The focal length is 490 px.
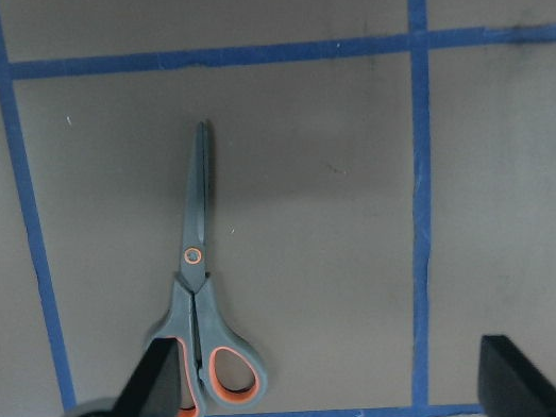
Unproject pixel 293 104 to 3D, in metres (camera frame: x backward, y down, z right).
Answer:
(-0.288, -0.061, 0.009)

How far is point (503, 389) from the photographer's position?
0.13 m

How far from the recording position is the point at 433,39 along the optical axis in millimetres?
276

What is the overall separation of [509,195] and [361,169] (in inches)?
3.57

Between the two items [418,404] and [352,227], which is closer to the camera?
[352,227]

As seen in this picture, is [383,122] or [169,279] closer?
[383,122]

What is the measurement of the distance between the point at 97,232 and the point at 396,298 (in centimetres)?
19.4

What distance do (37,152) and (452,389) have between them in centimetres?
30.7

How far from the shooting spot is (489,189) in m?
0.29

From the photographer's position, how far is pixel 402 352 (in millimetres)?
322

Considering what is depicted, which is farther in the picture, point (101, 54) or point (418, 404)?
point (418, 404)

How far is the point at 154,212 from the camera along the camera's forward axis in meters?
0.31

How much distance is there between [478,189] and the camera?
293 mm

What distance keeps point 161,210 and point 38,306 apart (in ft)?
0.35

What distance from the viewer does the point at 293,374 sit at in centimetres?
33.1

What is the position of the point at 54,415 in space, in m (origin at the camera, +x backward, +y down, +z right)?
(-0.347, 0.145, -0.156)

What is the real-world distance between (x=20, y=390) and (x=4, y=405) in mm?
18

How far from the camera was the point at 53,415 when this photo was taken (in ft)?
1.14

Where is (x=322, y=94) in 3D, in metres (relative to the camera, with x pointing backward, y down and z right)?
(-0.285, -0.067, 0.026)

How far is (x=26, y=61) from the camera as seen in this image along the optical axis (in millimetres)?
292

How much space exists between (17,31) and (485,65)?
27.0 cm
